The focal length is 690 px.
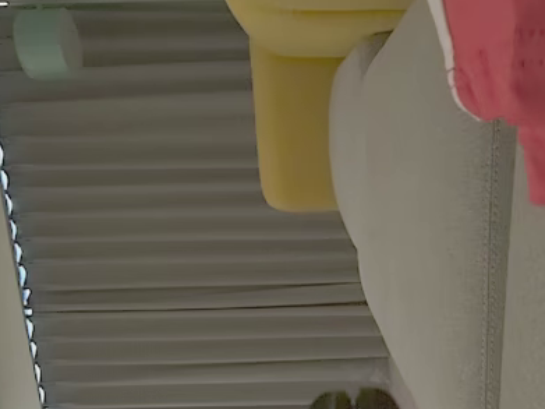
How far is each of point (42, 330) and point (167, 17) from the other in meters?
1.785

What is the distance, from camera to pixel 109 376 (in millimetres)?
3941

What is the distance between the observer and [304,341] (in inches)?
151.95

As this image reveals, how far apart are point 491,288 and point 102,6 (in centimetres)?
343.5

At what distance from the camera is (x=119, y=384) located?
3.945 meters

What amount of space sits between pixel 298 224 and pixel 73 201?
1190 millimetres

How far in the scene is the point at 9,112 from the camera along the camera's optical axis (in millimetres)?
3806

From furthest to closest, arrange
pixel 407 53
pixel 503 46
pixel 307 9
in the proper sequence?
1. pixel 307 9
2. pixel 407 53
3. pixel 503 46

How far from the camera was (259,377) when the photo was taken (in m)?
3.895

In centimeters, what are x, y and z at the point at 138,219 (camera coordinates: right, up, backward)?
(-70.5, -9.4, -383.0)

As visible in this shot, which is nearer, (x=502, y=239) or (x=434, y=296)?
(x=502, y=239)

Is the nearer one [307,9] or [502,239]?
[502,239]

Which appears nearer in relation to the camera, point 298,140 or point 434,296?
point 434,296

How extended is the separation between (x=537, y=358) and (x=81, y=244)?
3.737 m

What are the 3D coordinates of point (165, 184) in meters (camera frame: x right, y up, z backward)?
(-0.555, 0.088, -3.801)

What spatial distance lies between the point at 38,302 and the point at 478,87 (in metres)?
3.996

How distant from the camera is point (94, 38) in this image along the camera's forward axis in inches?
147.04

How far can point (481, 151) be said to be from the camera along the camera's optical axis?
1.937ft

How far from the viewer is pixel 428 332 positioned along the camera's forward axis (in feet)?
2.320

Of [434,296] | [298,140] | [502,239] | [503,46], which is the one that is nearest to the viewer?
[503,46]

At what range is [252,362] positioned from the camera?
153.05 inches

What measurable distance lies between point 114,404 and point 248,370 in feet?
2.636

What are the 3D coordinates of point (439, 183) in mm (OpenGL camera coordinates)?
(158, 20, -658)
